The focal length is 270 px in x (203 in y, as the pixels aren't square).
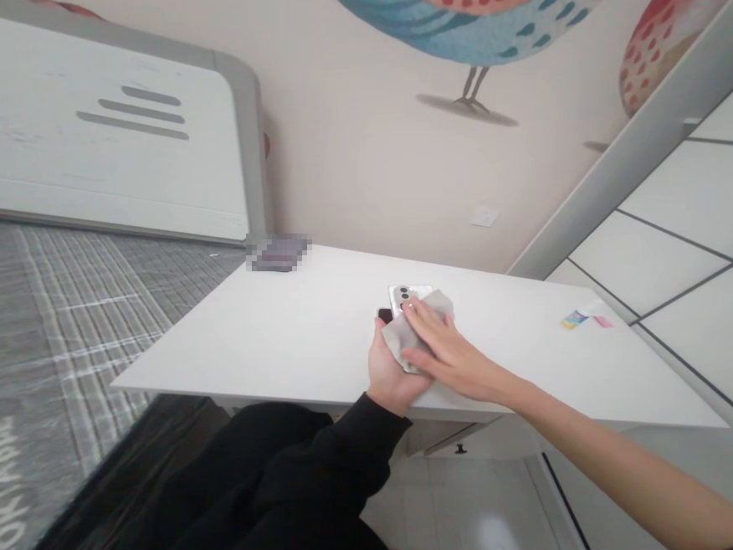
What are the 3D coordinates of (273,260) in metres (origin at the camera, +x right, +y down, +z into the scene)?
(-0.186, -0.039, 0.592)

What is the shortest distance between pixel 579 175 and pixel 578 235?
11.16 inches

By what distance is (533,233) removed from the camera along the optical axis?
3.149 ft

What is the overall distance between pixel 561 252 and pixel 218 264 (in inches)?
44.36

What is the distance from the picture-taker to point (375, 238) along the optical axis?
1057mm

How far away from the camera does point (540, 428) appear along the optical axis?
235 mm

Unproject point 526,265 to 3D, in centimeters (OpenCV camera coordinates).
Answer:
(65.1, -5.0, 98.6)

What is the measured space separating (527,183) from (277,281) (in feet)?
3.01

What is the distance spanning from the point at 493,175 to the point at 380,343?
0.89 meters

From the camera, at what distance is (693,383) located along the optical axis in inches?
16.05

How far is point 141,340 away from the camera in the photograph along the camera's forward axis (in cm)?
60.4

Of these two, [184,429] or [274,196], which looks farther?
[274,196]

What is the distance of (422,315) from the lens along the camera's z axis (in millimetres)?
334

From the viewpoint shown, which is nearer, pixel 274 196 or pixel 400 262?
pixel 400 262

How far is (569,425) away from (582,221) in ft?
2.88

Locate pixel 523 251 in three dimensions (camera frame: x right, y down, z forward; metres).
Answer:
(0.648, -0.127, 1.004)

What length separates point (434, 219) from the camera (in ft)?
3.24

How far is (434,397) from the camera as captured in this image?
0.36 meters

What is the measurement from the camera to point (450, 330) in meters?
0.32

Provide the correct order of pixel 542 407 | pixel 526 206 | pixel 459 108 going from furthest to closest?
pixel 526 206 → pixel 459 108 → pixel 542 407

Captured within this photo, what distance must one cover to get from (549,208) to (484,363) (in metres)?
0.95

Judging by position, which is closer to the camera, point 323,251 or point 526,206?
point 323,251

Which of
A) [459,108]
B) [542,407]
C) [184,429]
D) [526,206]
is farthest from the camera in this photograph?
[526,206]
